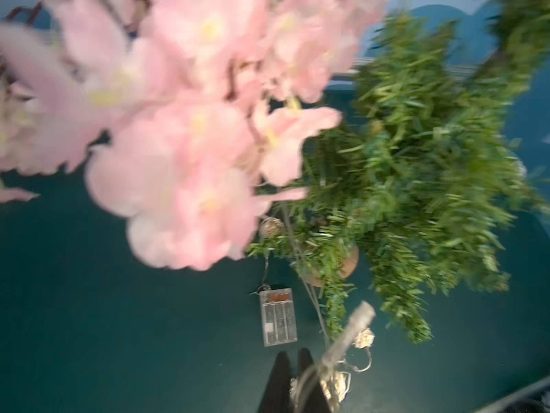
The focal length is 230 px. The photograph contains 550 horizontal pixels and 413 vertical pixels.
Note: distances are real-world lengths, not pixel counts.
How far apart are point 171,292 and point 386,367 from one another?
362mm

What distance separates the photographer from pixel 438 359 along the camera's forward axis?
0.370m

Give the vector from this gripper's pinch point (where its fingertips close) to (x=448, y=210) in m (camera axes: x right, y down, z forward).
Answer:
(0.117, -0.053, 0.064)

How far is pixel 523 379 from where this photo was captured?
1.233ft

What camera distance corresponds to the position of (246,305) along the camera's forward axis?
36.4 cm

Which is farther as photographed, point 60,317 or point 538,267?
point 538,267

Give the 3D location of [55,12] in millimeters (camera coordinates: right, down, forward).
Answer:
(-68, -57, 82)

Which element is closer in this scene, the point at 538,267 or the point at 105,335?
the point at 105,335

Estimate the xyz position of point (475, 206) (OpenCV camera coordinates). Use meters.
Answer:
(0.142, 0.000, 0.153)

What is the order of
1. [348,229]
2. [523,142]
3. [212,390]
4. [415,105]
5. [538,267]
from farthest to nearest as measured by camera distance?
[523,142] → [538,267] → [212,390] → [348,229] → [415,105]

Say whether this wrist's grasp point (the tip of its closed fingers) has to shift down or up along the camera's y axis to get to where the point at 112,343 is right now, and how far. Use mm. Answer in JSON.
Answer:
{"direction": "down", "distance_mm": 119}

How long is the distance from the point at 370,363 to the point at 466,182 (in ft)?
1.060

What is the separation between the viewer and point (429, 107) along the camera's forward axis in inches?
6.48

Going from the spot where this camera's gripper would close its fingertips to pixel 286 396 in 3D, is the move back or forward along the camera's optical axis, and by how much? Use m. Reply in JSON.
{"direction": "back", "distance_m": 0.027}

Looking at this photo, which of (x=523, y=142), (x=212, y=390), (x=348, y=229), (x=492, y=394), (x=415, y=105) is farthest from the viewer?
(x=523, y=142)

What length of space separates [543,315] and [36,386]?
2.883ft

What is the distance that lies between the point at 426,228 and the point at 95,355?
420 millimetres

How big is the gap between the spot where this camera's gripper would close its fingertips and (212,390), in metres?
0.301

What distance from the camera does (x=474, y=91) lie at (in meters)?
0.156

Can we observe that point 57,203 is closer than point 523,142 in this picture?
Yes

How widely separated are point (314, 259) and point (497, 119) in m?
0.173

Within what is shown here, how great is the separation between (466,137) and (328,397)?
0.576 feet

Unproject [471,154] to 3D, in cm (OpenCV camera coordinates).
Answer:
(13.6, -3.4, 15.2)

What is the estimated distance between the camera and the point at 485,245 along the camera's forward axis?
16.1 centimetres

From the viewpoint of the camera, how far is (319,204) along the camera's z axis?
22.2cm

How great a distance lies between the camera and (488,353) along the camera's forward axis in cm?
38.6

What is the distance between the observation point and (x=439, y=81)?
0.542 feet
